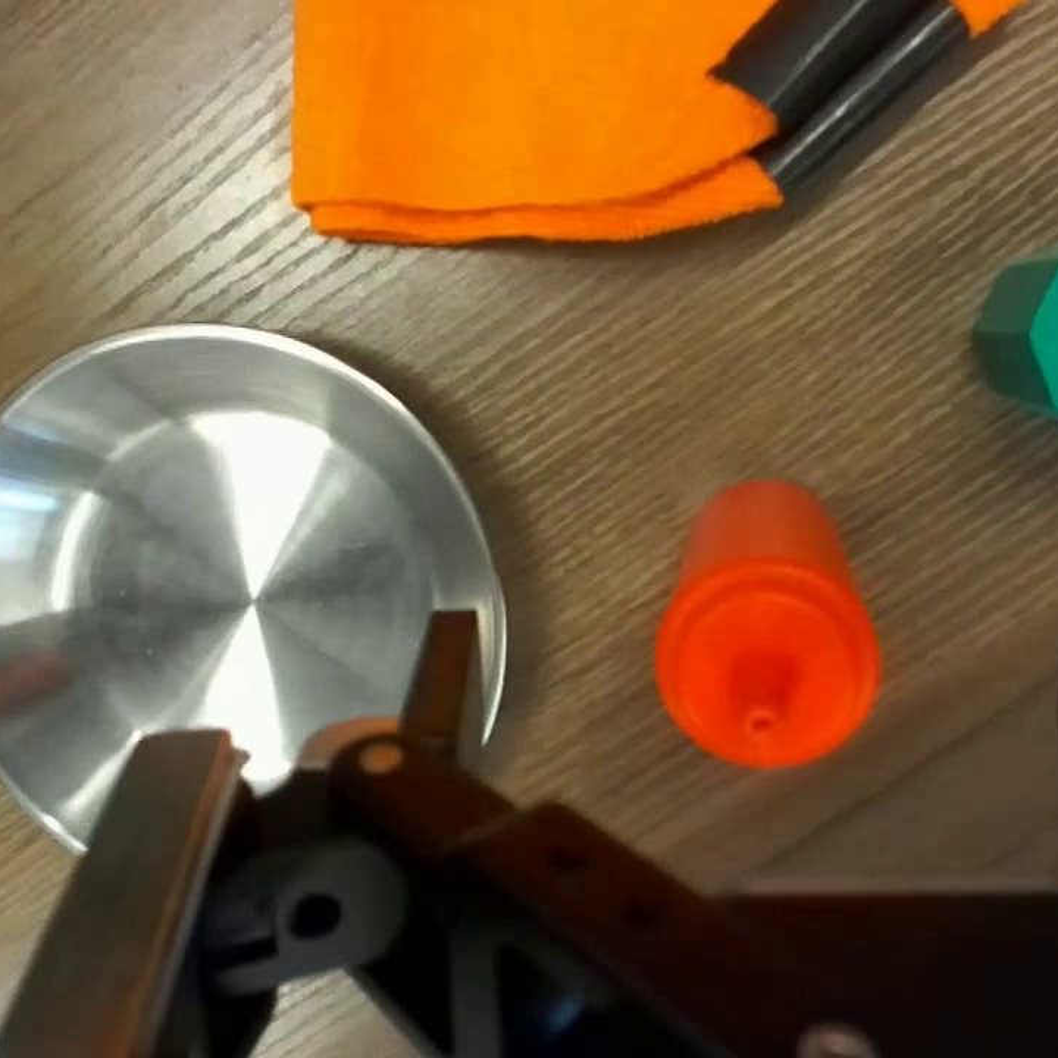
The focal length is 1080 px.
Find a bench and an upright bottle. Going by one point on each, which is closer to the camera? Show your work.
Bench: pixel (585, 366), depth ≈ 25.5 cm
Upright bottle: pixel (770, 648), depth ≈ 17.4 cm
Depths: 17.4 < 25.5
Closer to the camera: upright bottle
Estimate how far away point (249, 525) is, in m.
0.27
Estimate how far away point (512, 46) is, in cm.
22.7
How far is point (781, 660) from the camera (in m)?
0.17
